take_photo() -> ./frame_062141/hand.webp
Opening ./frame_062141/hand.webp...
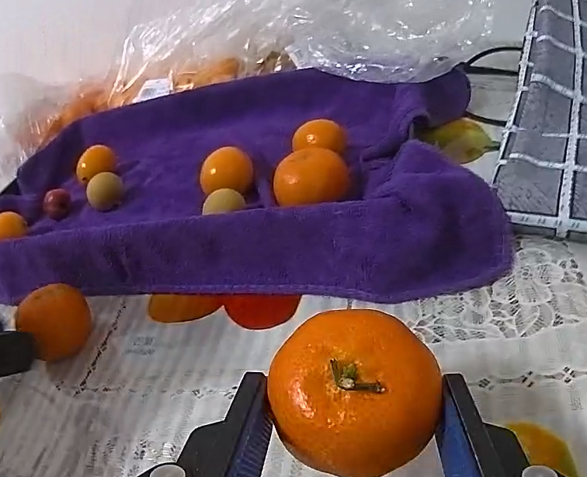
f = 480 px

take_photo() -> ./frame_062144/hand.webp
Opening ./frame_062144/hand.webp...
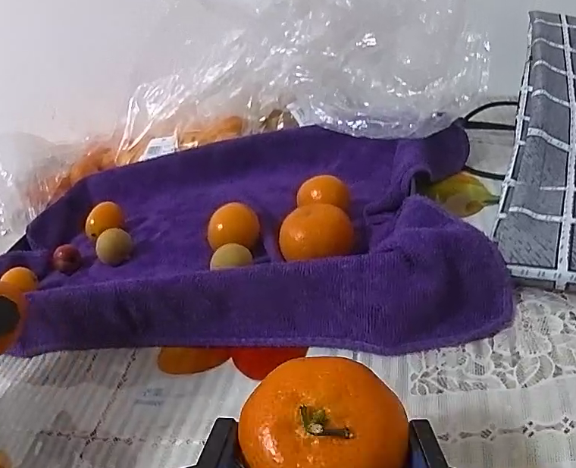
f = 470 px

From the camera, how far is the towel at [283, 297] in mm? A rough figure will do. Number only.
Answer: 206
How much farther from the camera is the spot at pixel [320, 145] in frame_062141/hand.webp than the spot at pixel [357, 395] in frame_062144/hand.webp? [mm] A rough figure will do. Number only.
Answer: 175
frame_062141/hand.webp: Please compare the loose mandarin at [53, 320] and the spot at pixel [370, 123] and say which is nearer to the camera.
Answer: loose mandarin at [53, 320]
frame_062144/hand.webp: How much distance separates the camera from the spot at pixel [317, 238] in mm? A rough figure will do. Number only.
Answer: 241
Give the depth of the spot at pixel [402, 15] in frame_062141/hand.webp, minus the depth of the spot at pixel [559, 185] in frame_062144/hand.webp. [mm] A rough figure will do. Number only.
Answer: 103
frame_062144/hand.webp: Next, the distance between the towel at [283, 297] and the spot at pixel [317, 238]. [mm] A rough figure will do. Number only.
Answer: 46
